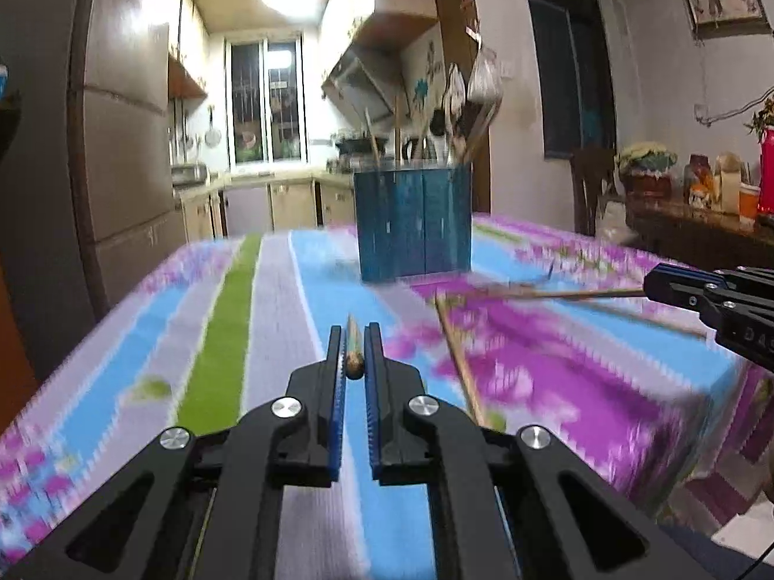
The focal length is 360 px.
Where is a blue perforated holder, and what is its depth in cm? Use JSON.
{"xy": [413, 213], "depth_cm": 41.5}
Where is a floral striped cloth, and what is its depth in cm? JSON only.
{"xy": [619, 388], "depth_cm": 17.9}
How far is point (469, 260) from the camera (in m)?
0.452
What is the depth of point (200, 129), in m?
3.099
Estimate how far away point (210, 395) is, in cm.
22.1
